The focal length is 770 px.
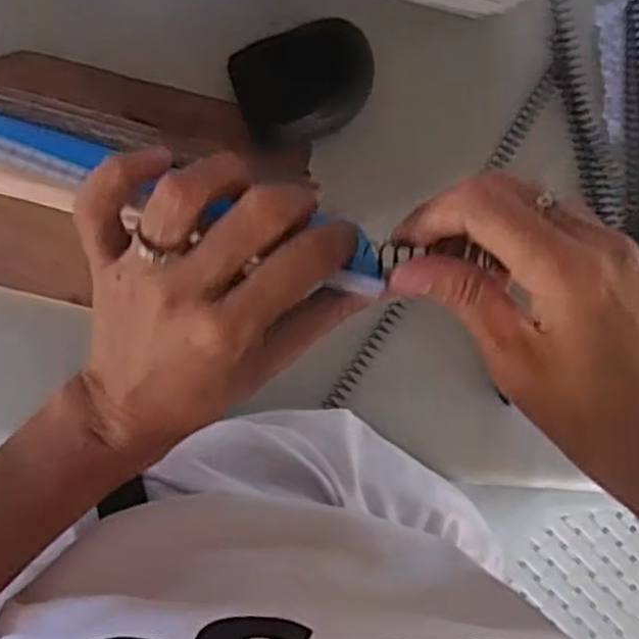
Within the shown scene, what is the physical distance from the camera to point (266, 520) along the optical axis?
34.1cm

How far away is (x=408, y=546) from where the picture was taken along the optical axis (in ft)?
1.07

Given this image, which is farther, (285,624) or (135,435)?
(135,435)

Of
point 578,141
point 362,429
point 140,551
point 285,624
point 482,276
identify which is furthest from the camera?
point 578,141

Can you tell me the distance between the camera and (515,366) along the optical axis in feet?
0.89

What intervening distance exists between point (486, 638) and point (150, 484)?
0.18 meters

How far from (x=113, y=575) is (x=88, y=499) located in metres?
0.04

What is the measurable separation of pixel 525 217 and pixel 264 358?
114mm

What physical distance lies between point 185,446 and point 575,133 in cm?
32.1

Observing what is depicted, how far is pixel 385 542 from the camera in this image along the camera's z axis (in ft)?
1.08

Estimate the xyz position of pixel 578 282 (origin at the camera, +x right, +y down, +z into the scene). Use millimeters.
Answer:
(82, -12, 244)

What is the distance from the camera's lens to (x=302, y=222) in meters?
0.27

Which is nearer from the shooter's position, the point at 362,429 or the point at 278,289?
the point at 278,289

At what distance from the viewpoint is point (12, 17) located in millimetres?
438

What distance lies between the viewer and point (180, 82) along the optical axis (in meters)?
0.46

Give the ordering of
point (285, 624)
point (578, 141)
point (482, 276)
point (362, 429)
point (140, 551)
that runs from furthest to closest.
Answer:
point (578, 141) → point (362, 429) → point (140, 551) → point (482, 276) → point (285, 624)

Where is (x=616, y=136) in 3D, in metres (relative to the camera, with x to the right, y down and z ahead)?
(0.197, -0.122, 0.509)

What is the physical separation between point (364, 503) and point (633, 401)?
6.63 inches

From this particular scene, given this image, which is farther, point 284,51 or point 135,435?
point 284,51

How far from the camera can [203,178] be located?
25.1 centimetres

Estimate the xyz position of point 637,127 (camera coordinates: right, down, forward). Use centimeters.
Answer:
(21.2, -12.8, 51.1)

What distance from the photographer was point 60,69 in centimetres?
43.8

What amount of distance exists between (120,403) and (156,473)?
7.6 cm
